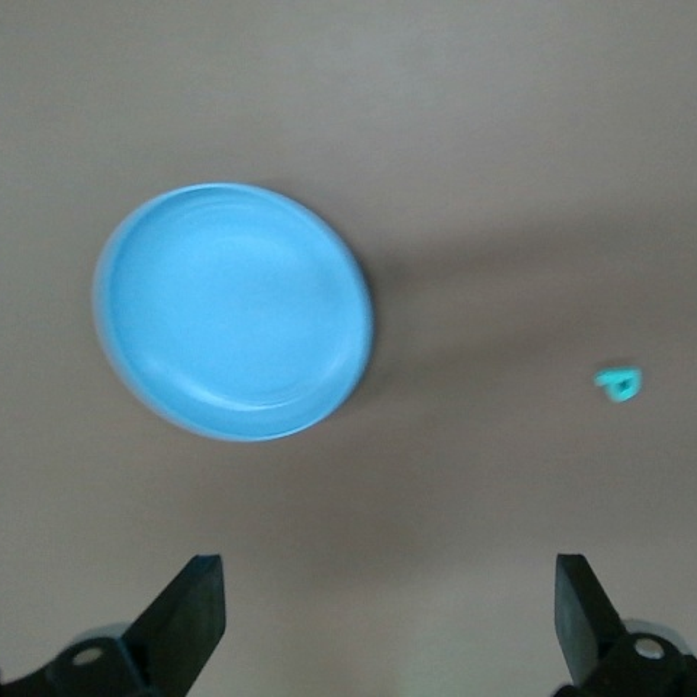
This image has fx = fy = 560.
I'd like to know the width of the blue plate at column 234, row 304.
Close to 20.0 centimeters.
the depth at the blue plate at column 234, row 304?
Somewhere near 42.7 centimeters.
